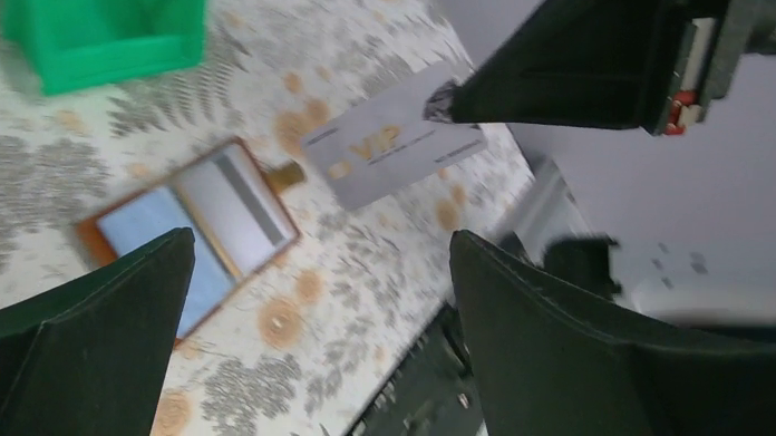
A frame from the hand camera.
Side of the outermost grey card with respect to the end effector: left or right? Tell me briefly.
Right, judging by the image.
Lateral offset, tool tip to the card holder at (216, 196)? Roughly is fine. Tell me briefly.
About 9 centimeters left, I think.
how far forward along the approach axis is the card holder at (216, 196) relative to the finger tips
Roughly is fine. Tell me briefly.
That'd be 14 centimeters.
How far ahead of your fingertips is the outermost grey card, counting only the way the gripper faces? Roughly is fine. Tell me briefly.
9 centimeters from the fingertips.
